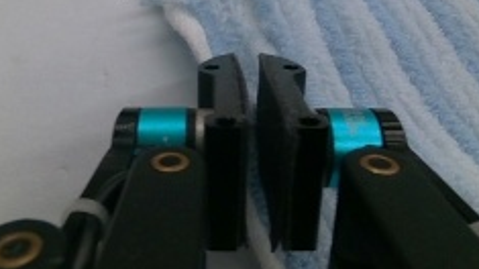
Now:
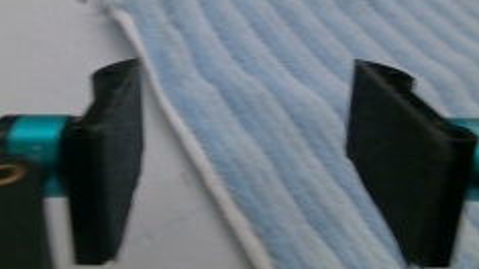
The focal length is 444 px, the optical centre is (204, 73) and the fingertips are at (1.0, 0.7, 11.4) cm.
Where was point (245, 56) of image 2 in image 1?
[376, 102]
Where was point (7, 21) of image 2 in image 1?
[6, 27]
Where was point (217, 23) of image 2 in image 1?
[335, 38]
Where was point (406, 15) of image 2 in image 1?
out of view
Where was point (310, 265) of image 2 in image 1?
out of view
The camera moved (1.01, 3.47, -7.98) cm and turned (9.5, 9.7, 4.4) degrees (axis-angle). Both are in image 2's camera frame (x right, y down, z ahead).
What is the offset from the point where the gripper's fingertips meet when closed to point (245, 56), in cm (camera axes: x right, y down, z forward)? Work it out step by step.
Same point in image 1: (376, 102)
Lens distortion: small
With the camera's turn undone = (376, 102) rotated by (-9.5, -9.7, -4.4) degrees = (301, 164)
Shift in y = 164 - 56 = 108 px
Pixels from centre = 164 - 73 = 91 px
Depth = (focal length * move down - pixels from centre * move ahead) / shift = (444 * 3.47 - 91 * (-7.98)) / 108 = (1540.68 - (-726.18)) / 108 = 2266.86 / 108 = 21.0 cm
Right of the camera = (x - centre x) * depth / focal length = (245 - 204) * 21.0 / 444 = 1.9 cm
Down from the camera = (y - centre y) * depth / focal length = (56 - 73) * 21.0 / 444 = -0.8 cm
From the fingertips = (right, down, depth) - fingertips = (1.9, -0.8, 21.0) - (1.0, 0.7, 11.4) = (0.9, -1.5, 9.6) cm
Is that point where the fingertips would close? no
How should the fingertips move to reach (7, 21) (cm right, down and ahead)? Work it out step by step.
Same point in image 1: (6, 27)
Lens distortion: small
With the camera's turn undone = (6, 27) rotated by (-9.5, -9.7, -4.4) degrees = (-93, 120)
Shift in x = -93 - 7 = -100 px
Pixels from centre = -93 - 204 = -297 px
Depth = (focal length * move right - pixels from centre * move ahead) / shift = (444 * 1.01 - (-297) * (-7.98)) / (-100) = (448.44 - 2370.06) / (-100) = -1921.62 / (-100) = 19.2 cm
Right of the camera = (x - centre x) * depth / focal length = (7 - 204) * 19.2 / 444 = -8.5 cm
Down from the camera = (y - centre y) * depth / focal length = (21 - 73) * 19.2 / 444 = -2.2 cm
From the fingertips = (right, down, depth) - fingertips = (-8.5, -2.2, 19.2) - (1.0, 0.7, 11.4) = (-9.5, -2.9, 7.8) cm
Is that point where the fingertips would close? no
